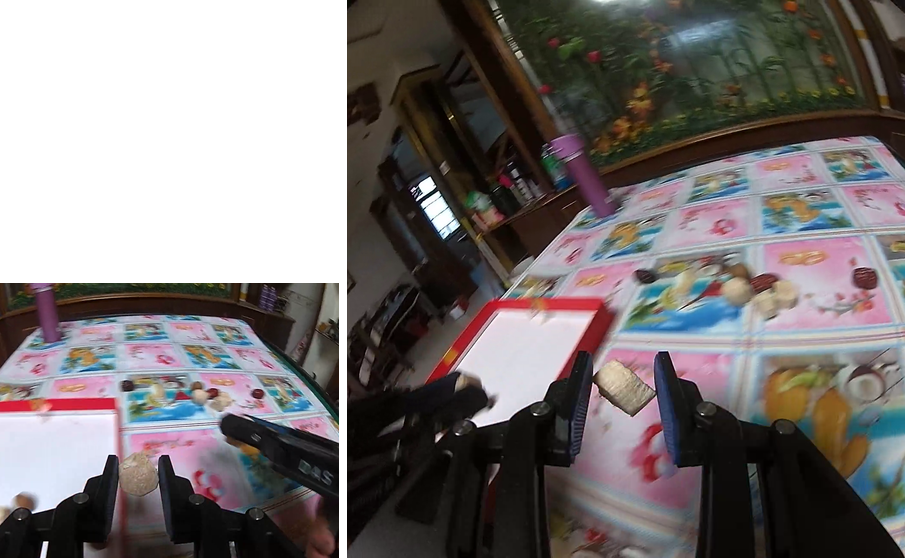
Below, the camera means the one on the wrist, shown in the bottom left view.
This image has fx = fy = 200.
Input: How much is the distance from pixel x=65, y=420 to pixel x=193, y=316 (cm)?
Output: 58.1cm
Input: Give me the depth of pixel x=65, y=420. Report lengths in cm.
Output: 26.2cm
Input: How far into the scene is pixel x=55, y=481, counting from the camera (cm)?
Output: 19.3cm
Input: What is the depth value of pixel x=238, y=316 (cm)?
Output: 136.9cm
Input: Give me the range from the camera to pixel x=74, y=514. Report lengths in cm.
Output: 6.4cm
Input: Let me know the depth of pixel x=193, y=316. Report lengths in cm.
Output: 63.9cm
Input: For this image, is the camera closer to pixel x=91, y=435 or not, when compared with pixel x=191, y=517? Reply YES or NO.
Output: NO
